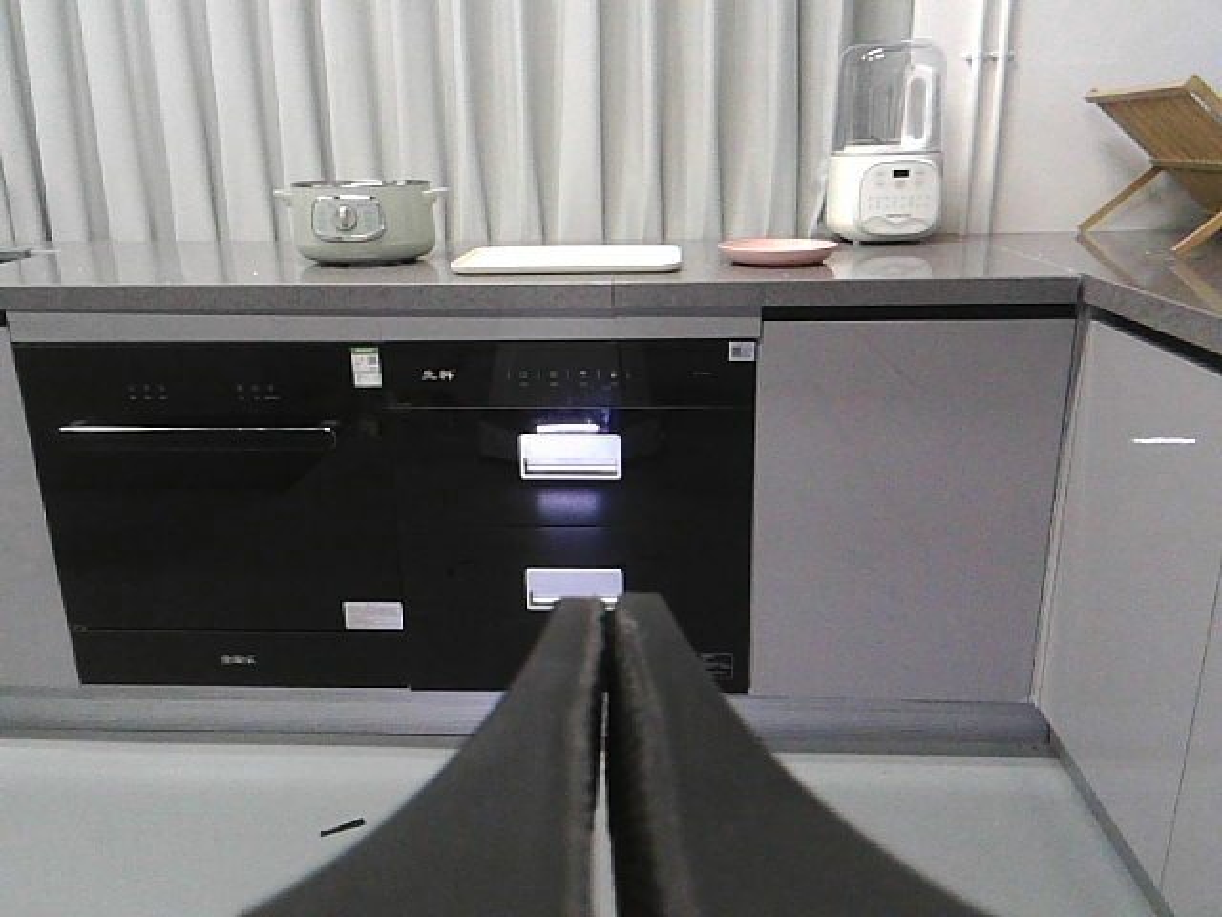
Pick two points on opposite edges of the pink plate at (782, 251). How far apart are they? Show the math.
Physical size ≈ 17.7 cm
Edges: (722, 251), (833, 251)
Size in the image = 833 - 722 = 111 px
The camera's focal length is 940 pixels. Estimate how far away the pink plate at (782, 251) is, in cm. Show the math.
Depth = focal length * physical size / size in the image = 940 * 17.7 / 111 = 149.9 cm
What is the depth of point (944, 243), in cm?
179.3
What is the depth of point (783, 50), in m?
1.872
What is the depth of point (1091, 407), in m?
1.357
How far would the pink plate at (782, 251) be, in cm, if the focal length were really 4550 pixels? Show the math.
Depth = focal length * physical size / size in the image = 4550 * 17.7 / 111 = 725.5 cm
